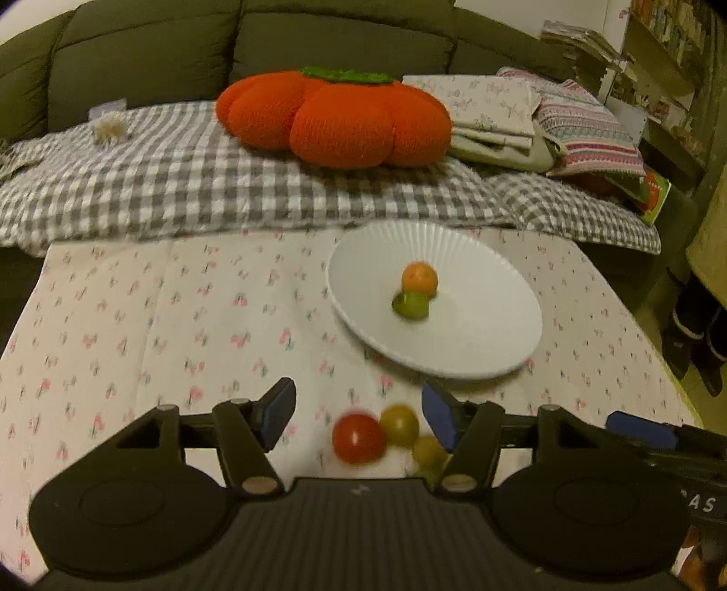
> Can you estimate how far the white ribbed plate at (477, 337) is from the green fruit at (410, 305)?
7.1 centimetres
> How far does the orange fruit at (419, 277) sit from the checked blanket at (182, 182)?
30.0 centimetres
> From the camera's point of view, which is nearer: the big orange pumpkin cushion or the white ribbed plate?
the white ribbed plate
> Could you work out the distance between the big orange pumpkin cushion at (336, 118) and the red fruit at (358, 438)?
33.7 centimetres
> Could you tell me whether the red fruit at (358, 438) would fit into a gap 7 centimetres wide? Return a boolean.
true
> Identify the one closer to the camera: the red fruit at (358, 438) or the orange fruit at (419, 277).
the red fruit
